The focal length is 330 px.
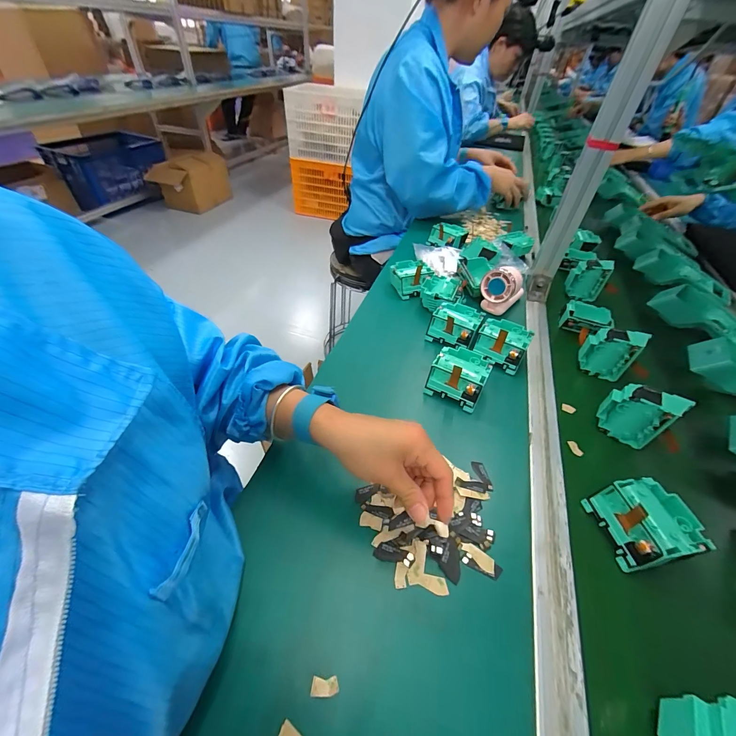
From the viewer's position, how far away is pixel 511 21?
138.6 centimetres

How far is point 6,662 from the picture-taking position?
0.381ft

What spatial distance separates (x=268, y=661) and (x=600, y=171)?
76.6 cm

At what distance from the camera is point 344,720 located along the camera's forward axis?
24.3 cm

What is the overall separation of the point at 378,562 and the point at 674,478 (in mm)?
381

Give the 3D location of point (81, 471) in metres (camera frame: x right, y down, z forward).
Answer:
(-0.122, 0.044, 0.143)

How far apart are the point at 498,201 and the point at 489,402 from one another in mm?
799

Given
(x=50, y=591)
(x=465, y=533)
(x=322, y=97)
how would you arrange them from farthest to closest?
(x=322, y=97) → (x=465, y=533) → (x=50, y=591)

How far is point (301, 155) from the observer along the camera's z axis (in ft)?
7.875

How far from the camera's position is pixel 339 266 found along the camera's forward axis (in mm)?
1210

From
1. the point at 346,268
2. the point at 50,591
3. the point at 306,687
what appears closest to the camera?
the point at 50,591

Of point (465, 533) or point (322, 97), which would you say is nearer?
point (465, 533)

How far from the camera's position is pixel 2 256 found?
150mm

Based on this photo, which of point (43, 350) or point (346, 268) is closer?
point (43, 350)

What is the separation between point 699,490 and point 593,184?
0.486m

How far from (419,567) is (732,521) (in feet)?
1.208

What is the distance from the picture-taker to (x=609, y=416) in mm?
440

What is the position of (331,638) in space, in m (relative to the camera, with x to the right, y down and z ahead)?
(-0.031, 0.226, 0.279)

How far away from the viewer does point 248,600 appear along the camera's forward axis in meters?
0.293

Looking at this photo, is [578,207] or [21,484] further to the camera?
[578,207]

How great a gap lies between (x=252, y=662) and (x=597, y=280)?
78.7cm

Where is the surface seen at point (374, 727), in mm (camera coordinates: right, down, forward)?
(5, 259, 242)

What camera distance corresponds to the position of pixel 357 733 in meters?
0.239
